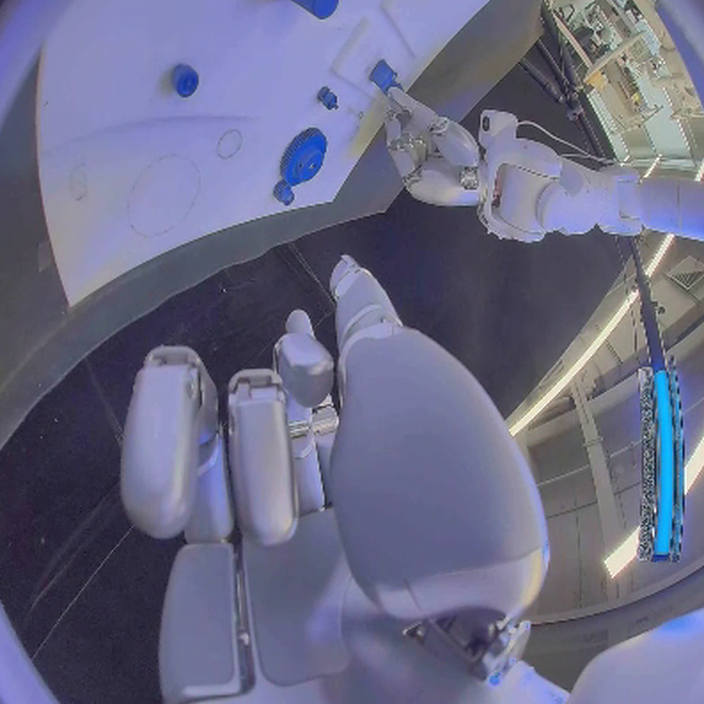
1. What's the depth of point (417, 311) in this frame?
About 41.8 in.
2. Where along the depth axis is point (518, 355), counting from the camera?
About 40.5 in.
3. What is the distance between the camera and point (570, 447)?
About 78.8 in.
